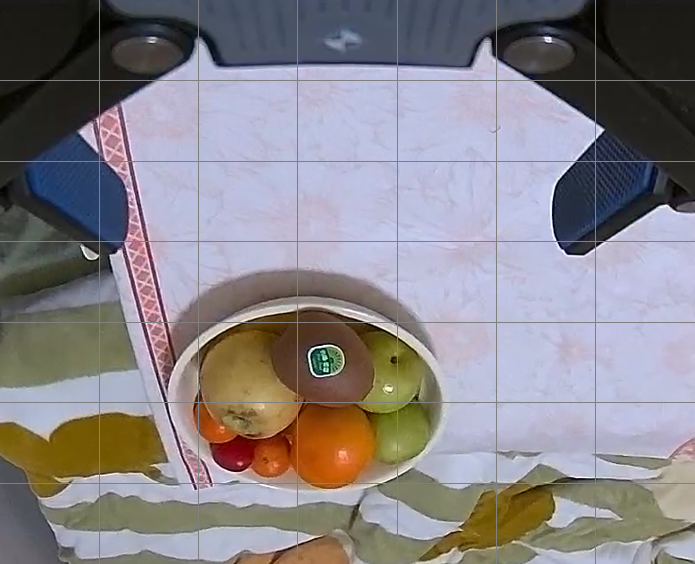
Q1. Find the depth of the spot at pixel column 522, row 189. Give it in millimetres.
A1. 392

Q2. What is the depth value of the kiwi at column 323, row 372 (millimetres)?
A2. 384

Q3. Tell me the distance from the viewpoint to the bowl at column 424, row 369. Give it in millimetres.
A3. 450

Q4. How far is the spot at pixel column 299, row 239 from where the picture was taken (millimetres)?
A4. 414

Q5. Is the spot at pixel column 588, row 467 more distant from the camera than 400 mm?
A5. Yes

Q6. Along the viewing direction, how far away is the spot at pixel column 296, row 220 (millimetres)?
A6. 406

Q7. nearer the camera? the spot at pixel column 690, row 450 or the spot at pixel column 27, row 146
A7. spot at pixel column 27, row 146

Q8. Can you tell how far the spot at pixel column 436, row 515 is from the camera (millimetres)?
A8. 835

